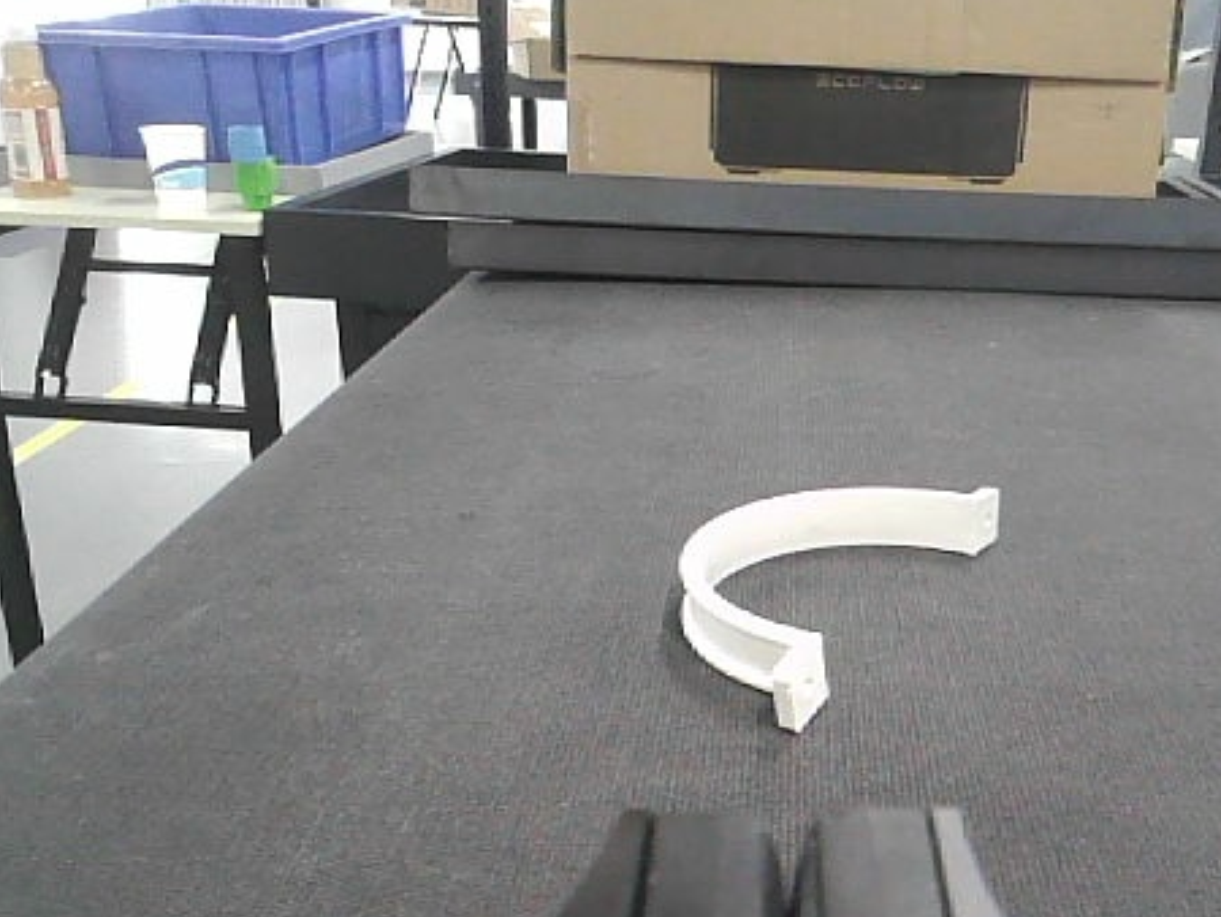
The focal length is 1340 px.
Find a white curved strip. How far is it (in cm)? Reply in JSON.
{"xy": [774, 657], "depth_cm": 44.9}
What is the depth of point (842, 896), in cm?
9.5
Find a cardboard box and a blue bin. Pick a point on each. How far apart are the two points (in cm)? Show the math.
Cardboard box: at (647, 118), depth ≈ 105.5 cm
Blue bin: at (316, 74), depth ≈ 169.2 cm
Offset in the image plane ≈ 52.6 cm
Depth offset = 169.2 - 105.5 = 63.7 cm
Distance = √(offset in the image plane² + depth offset²) = √(52.6² + 63.7²) = 82.6 cm
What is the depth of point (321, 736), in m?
0.428
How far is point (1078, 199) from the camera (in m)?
1.039
